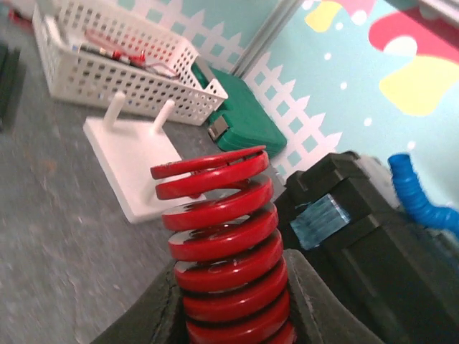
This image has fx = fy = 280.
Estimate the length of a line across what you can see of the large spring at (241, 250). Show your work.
True size: about 3.1 cm
Endpoints: (176, 263), (282, 243)
Size in pixels = sqrt((282 - 176)^2 + (263 - 243)^2) = 108 px
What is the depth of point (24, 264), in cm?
23.0
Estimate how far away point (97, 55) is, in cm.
45.8
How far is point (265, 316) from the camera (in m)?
0.071
